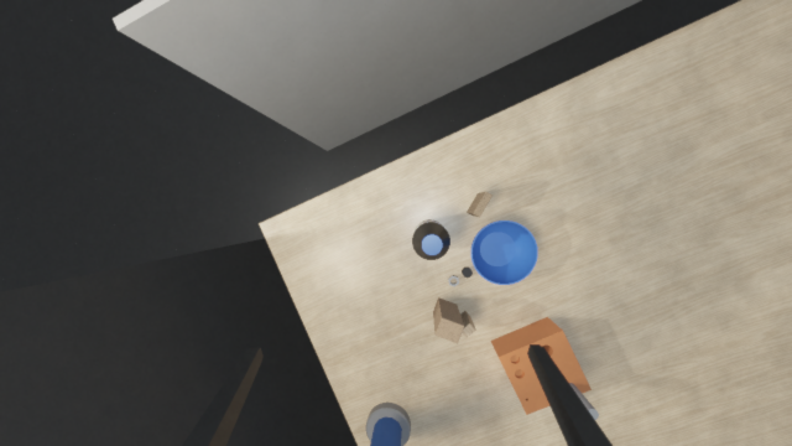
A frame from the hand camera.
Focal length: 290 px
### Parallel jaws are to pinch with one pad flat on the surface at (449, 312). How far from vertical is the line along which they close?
90°.

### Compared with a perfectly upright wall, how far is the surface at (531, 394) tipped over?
90°.

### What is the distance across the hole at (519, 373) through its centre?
1.6 cm.

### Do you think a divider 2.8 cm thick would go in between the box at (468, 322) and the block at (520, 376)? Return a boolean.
True

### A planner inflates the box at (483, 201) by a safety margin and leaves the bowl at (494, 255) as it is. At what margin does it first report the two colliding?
2.3 cm.

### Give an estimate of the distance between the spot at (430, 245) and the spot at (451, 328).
14.9 cm.

